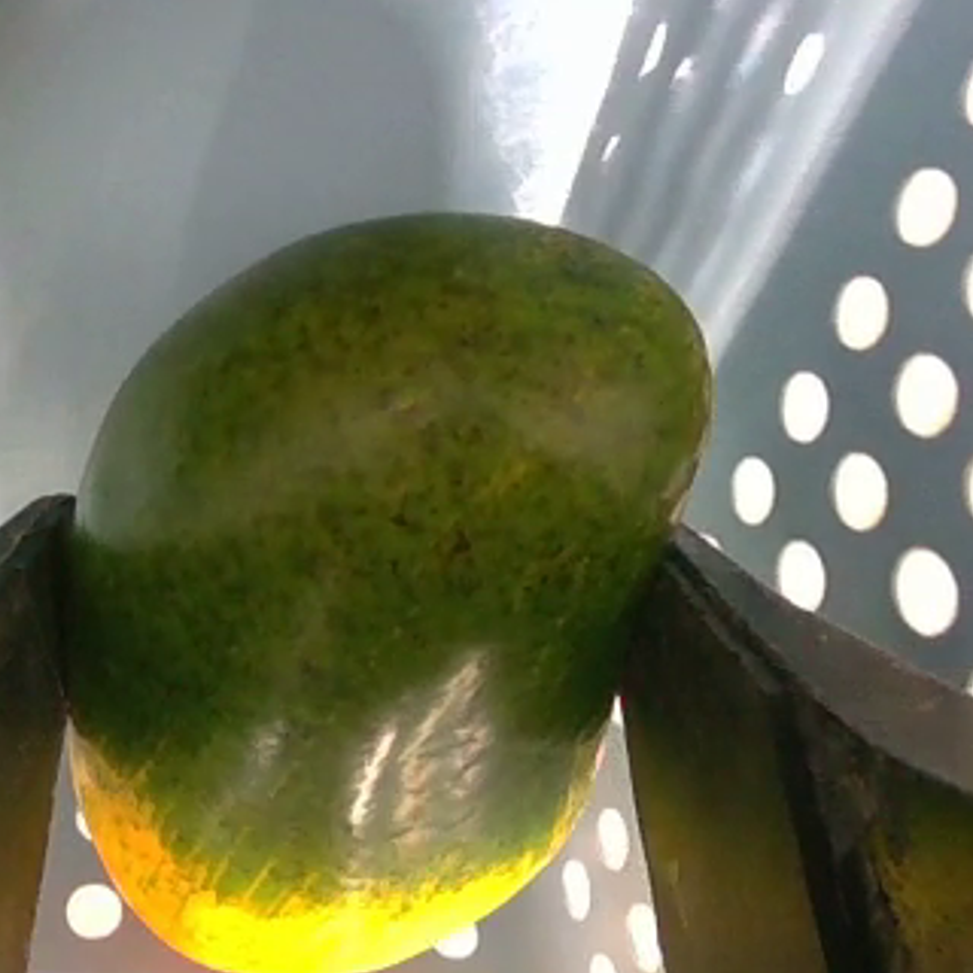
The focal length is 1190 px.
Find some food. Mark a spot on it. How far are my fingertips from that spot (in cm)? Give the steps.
Where the fingertips would meet: pixel (351, 535), depth ≈ 14.9 cm
Food: pixel (384, 488), depth ≈ 10.5 cm
Forward = object depth - fingertip depth = 10.5 - 14.9 = -4.4 cm
Right of the fingertips ≈ 0.3 cm
Down from the fingertips ≈ -1.0 cm
Straight-line distance = sqrt(forward^2 + right^2 + down^2) = sqrt((-4.4)^2 + 0.3^2 + (-1.0)^2) = 4.5 cm
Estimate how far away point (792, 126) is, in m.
0.149
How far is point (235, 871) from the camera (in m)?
0.114
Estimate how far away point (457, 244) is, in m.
0.112
